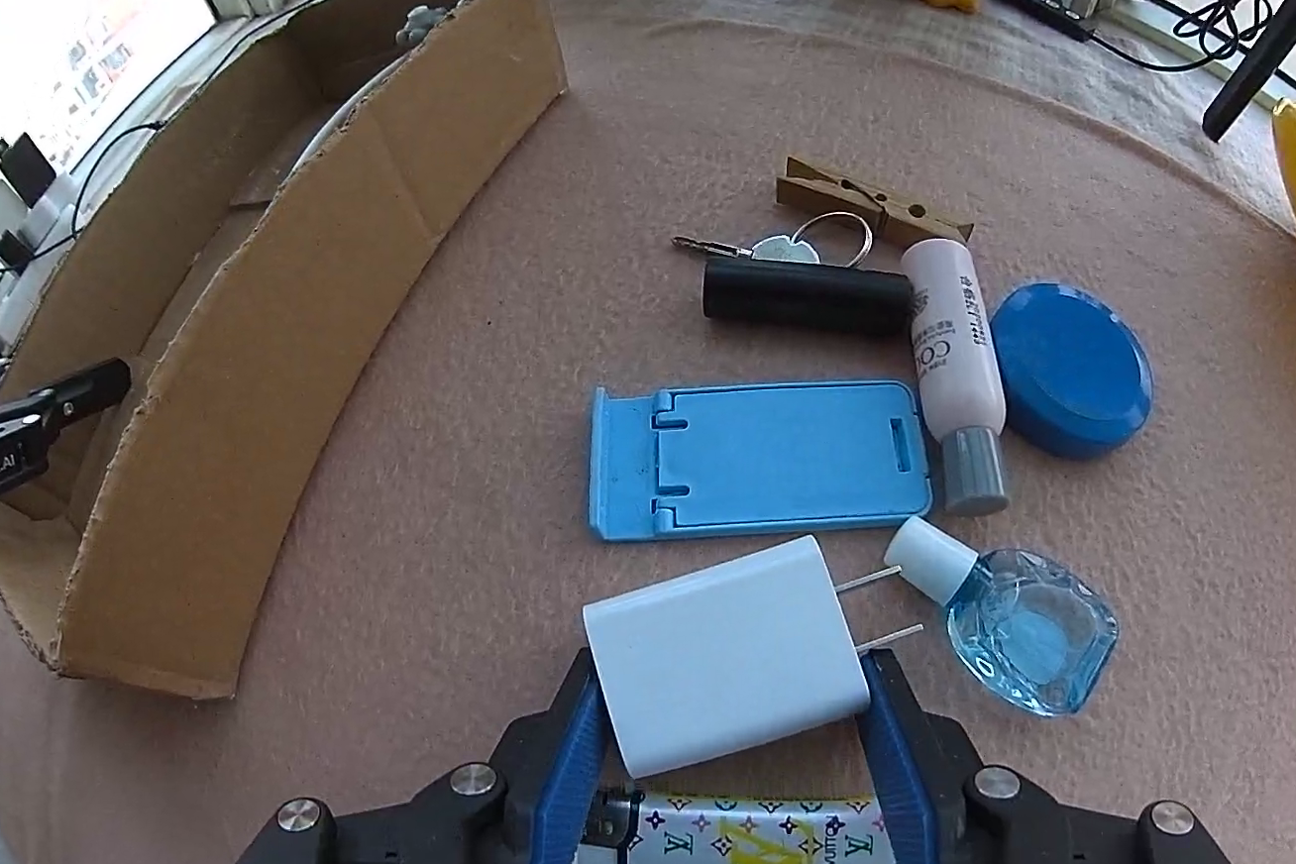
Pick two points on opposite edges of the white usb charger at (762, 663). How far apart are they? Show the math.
True span ≈ 3.3 cm
Endpoints: (730, 561), (785, 736)
Span in pixels = √((785 - 730)² + (736 - 561)²) = 183 px
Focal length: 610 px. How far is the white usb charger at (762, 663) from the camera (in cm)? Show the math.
Depth = focal length × true span / span in pixels = 610 × 3.3 / 183 = 11.0 cm
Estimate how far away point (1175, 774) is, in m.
0.11
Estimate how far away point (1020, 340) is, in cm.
13.8
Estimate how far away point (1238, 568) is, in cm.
13.0
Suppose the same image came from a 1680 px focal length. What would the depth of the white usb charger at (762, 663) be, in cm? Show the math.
Depth = focal length × true span / span in pixels = 1680 × 3.3 / 183 = 30.3 cm
